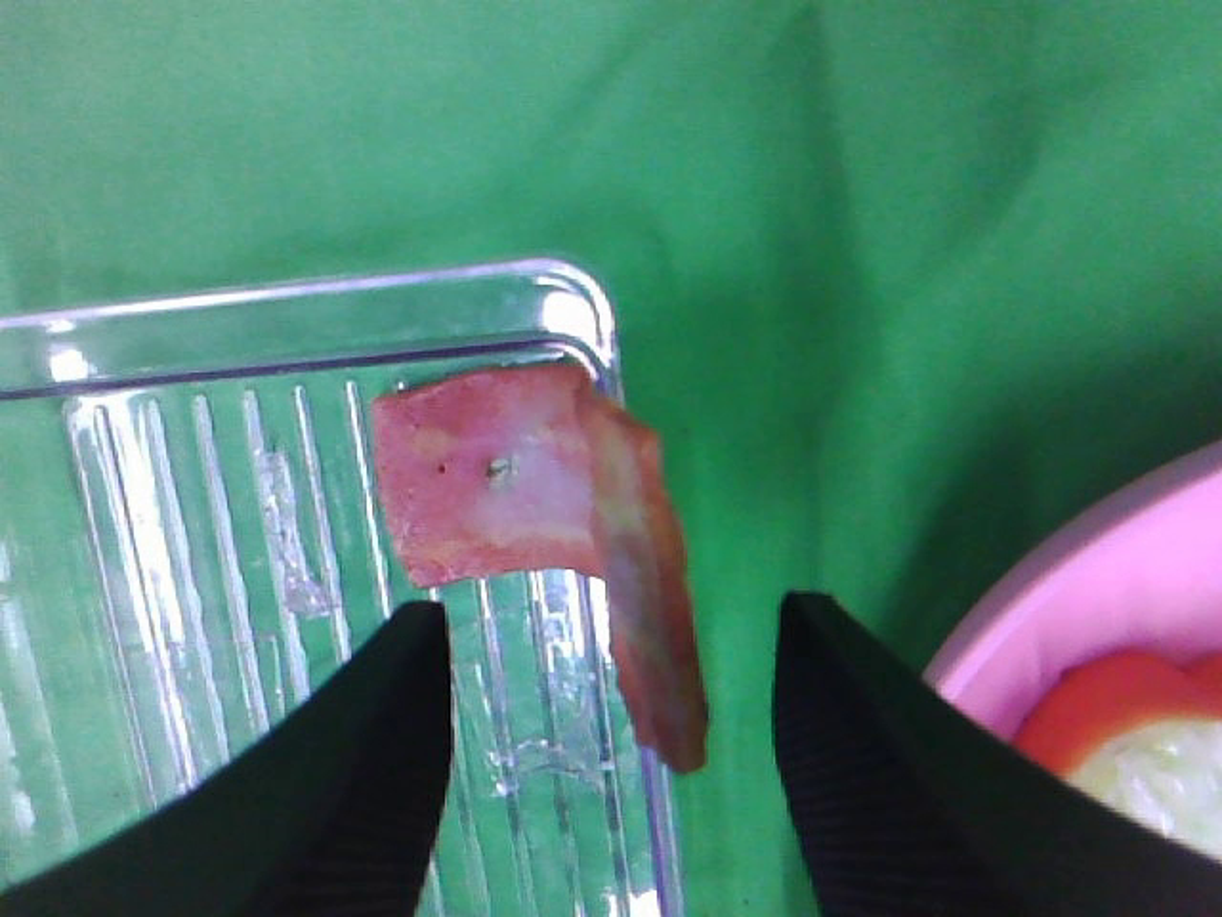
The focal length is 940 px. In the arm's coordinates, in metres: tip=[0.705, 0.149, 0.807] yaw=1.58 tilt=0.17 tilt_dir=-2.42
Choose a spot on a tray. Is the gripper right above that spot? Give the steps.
Tray: pixel (197, 564)
Going straight down, the gripper lands at: (606, 664)
Offset right in the image: about -0.097 m
Offset up in the image: about -0.023 m, after correcting for the viewing angle (in raw pixels, the point is above the landing spot)
Image right, in the arm's axes = (cos(yaw), sin(yaw)) = (cos(1.58), sin(1.58)) = (-0.009, 1.000)
Image up, in the arm's axes = (-sin(yaw), cos(yaw)) = (-1.000, -0.009)
Move = offset right * image right + offset up * image up = -0.097 * (-0.009, 1.000) + (-0.023) * (-1.000, -0.009) = (0.024, -0.097) m
Goal = tip + move = (0.705, 0.149) + (0.024, -0.097) = (0.729, 0.052) m
Distance to move = sqrt(0.024^2 + (-0.097)^2) = 0.100 m
Lined up (within 0.02 m)? 0.100 >= 0.02, so no
